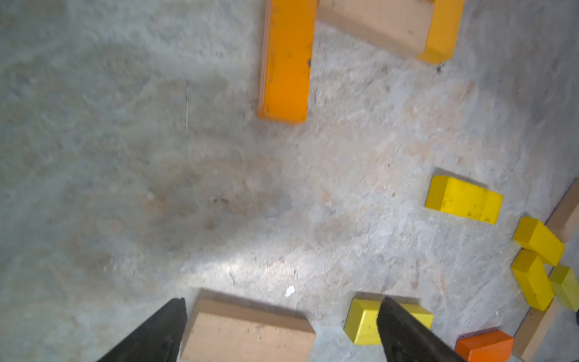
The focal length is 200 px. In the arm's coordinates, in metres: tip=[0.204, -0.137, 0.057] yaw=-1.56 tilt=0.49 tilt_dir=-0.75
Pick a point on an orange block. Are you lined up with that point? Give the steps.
Orange block: pixel (489, 347)
Where the gripper would land: (256, 258)
Offset right in the image ≈ 0.278 m
Offset up in the image ≈ -0.141 m
Image right, in the arm's axes = (cos(yaw), sin(yaw)) = (cos(-1.56), sin(-1.56)) = (0.011, -1.000)
Image up, in the arm's axes = (-sin(yaw), cos(yaw)) = (1.000, 0.011)
Move = offset right * image right + offset up * image up = 0.278 * (0.011, -1.000) + (-0.141) * (1.000, 0.011) = (-0.138, -0.280) m
Target = tip + move = (0.204, -0.137) + (-0.138, -0.280) = (0.066, -0.417) m
Length of the move = sqrt((-0.138)^2 + (-0.280)^2) = 0.312 m
Lined up (within 0.02 m)? 0.312 >= 0.02, so no
